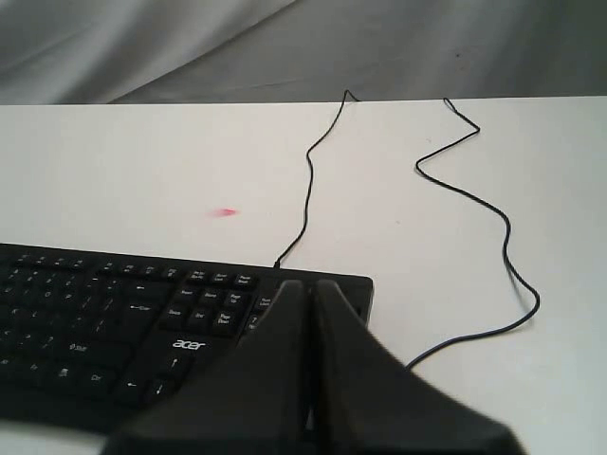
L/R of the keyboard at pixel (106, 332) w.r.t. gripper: left
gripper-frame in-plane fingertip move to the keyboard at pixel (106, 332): left by 13.3 centimeters, down by 11.6 centimeters
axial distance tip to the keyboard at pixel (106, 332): 17.0 centimeters
